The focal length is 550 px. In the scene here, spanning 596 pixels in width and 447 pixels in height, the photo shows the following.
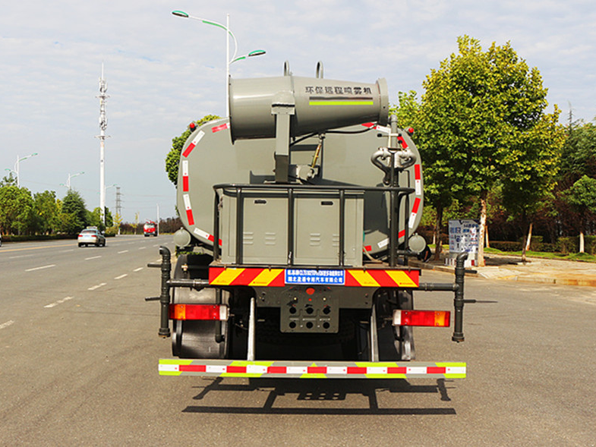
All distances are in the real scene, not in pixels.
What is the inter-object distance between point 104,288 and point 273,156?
9719 millimetres

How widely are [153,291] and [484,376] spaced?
961cm

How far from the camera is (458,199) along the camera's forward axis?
79.5 feet

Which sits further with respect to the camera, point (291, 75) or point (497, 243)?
point (497, 243)

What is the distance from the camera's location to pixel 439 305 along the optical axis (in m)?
11.8

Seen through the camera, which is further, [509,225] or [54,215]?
[54,215]

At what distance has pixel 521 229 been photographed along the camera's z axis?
4049 centimetres

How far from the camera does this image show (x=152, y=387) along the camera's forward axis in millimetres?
5655

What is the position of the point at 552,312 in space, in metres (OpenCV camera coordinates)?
(5.42, 1.89, 11.82)

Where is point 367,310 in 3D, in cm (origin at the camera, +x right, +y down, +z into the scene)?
(67, 83, 528)

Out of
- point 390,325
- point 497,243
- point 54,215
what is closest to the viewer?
point 390,325

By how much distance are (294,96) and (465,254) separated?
212 centimetres

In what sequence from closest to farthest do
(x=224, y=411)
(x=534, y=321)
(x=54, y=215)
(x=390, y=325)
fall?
1. (x=224, y=411)
2. (x=390, y=325)
3. (x=534, y=321)
4. (x=54, y=215)

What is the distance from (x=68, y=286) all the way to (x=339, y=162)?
35.6 feet

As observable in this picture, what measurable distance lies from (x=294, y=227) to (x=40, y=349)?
14.4ft

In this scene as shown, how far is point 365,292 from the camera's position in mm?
4881

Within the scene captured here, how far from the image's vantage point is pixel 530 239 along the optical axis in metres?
37.0

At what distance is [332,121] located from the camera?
5321 millimetres

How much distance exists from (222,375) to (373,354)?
1.36m

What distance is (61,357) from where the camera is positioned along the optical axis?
6881 millimetres

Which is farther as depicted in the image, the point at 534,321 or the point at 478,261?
the point at 478,261

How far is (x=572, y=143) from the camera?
35.3 metres

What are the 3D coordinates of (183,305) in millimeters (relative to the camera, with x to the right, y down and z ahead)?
(-1063, 760, 5129)
